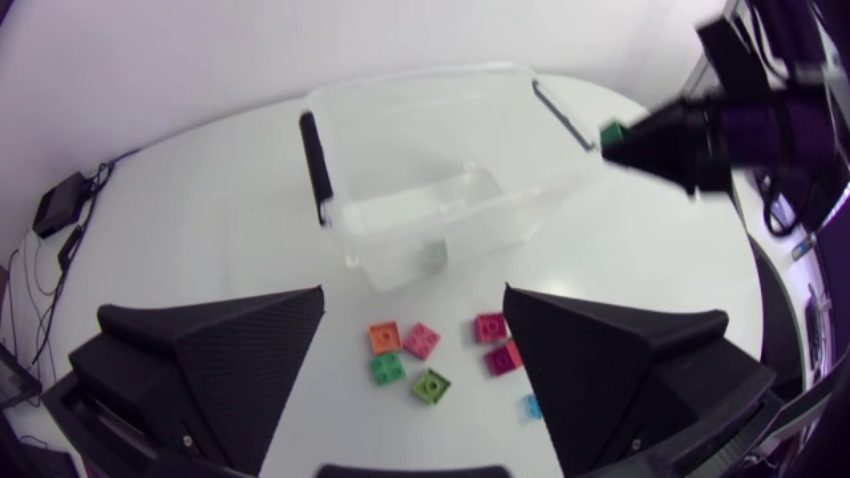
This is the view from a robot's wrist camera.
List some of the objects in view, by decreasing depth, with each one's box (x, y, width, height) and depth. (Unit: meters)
clear plastic box: [307, 64, 287, 227], 0.424 m
pink toy block: [474, 312, 33, 31], 0.323 m
orange toy block: [368, 321, 34, 34], 0.310 m
pink toy block: [404, 323, 36, 37], 0.309 m
pink toy block: [485, 340, 37, 36], 0.295 m
blue toy block: [523, 394, 19, 26], 0.279 m

